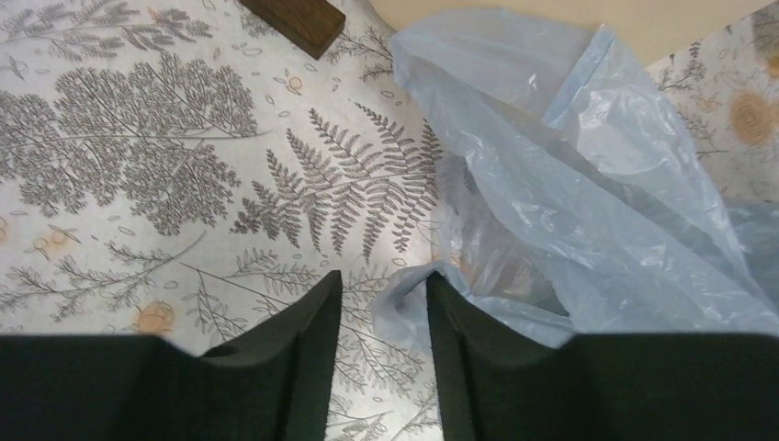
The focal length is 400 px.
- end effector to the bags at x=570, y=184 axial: 2 inches.
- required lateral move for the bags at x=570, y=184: Right.
